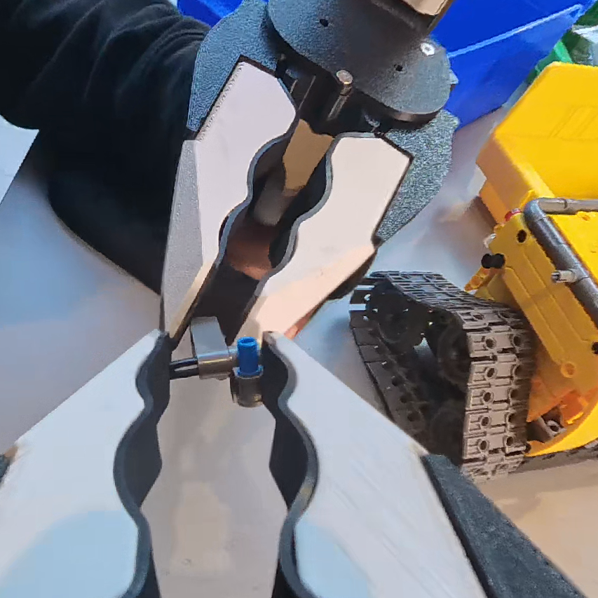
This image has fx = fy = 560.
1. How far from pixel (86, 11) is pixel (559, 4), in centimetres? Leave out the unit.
43.9
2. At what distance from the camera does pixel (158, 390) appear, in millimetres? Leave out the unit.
116
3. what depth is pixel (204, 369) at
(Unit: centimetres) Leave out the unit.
13.5
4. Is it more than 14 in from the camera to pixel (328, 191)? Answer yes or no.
No.
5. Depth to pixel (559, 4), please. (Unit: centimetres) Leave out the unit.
59.0
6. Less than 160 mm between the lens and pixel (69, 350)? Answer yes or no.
No.
